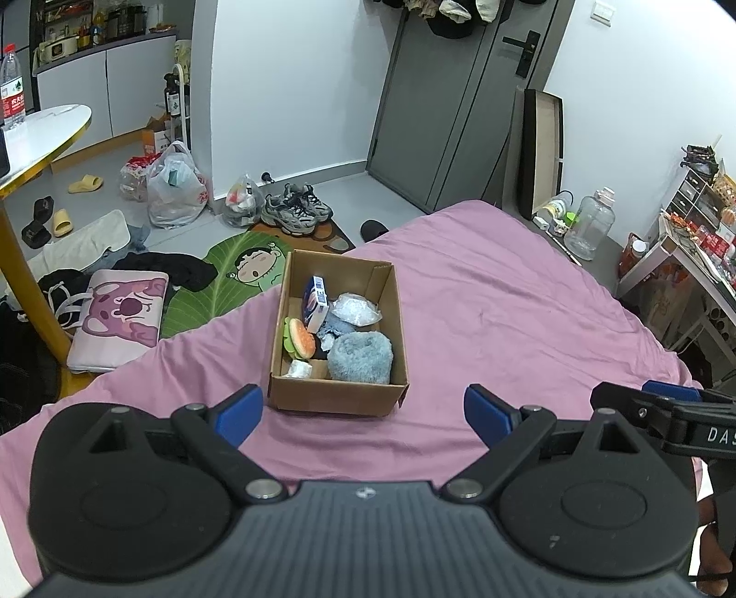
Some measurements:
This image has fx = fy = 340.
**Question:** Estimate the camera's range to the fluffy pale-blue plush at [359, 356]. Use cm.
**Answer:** 38.7 centimetres.

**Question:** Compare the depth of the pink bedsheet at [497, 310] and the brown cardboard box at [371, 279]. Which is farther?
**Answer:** The pink bedsheet.

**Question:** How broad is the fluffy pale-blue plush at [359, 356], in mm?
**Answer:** 76 millimetres.

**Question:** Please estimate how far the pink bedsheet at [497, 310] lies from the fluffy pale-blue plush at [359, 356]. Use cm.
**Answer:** 31.8 centimetres.

